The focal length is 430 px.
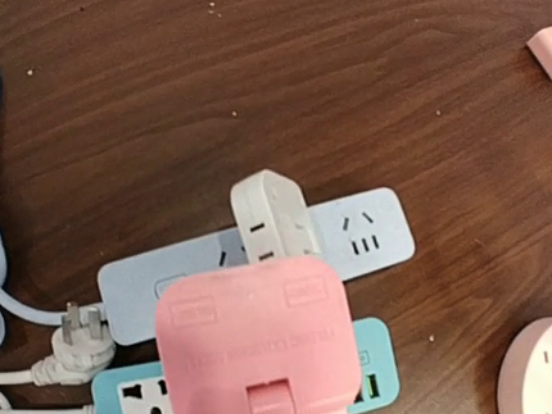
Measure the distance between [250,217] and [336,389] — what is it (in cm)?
7.9

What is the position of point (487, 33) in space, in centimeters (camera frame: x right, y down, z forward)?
(18.9, -16.1, 34.1)

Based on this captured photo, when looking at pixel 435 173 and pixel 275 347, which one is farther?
pixel 435 173

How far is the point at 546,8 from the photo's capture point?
1.228ft

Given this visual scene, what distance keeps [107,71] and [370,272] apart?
219 mm

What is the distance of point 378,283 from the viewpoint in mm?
257

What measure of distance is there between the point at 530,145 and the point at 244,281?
287 millimetres

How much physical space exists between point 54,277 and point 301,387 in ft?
0.569

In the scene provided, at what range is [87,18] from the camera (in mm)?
290

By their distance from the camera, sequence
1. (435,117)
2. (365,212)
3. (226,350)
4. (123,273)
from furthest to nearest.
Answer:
1. (435,117)
2. (365,212)
3. (123,273)
4. (226,350)

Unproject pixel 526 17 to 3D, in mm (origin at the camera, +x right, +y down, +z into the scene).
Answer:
(251, -198, 361)

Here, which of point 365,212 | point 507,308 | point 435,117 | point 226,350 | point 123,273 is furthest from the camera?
point 435,117

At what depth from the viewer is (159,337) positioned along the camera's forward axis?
0.129 metres

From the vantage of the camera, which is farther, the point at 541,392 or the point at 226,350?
the point at 541,392

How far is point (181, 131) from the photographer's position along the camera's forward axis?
270 millimetres

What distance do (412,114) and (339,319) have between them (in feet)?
0.674

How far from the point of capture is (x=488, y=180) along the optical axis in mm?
293

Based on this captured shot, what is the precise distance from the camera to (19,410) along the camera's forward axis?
0.635 ft

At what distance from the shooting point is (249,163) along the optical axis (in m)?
0.270

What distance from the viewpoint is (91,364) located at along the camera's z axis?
0.630ft

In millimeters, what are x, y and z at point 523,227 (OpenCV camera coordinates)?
(183, 11, 286)

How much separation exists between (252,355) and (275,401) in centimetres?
1.8

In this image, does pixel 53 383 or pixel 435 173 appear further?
pixel 435 173
